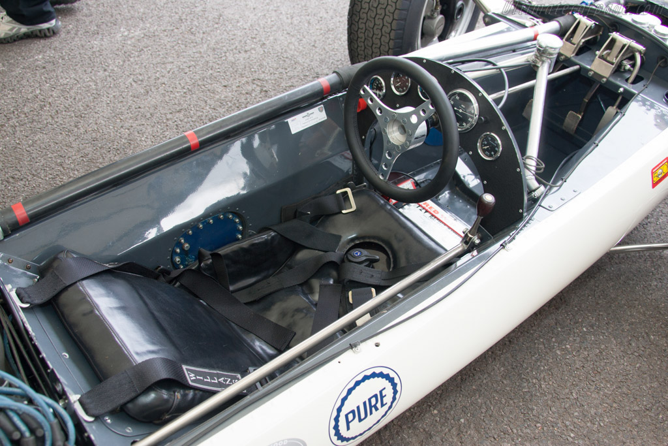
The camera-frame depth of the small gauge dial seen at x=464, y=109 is 167.2 cm.
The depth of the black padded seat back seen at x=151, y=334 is 147.2 cm.
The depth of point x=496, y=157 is 166.2 cm.
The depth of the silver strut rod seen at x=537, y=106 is 184.4 cm.
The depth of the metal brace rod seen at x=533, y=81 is 196.8 cm.
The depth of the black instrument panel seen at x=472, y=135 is 169.5 cm.
